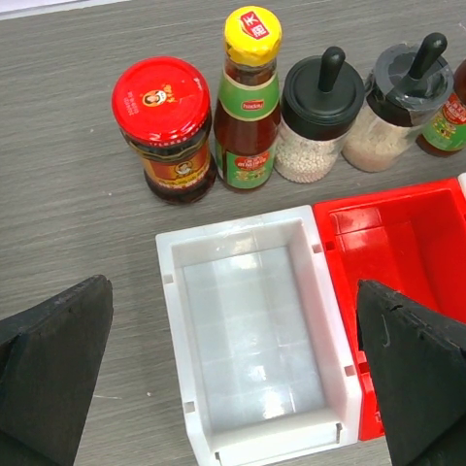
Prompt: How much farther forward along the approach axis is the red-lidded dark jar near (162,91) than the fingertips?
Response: 17.0 centimeters ahead.

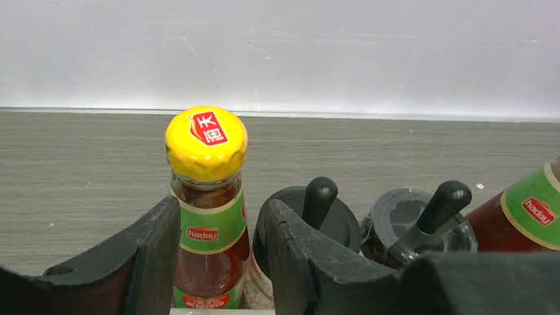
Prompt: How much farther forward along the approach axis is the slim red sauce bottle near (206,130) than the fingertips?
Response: 1.8 centimeters ahead.

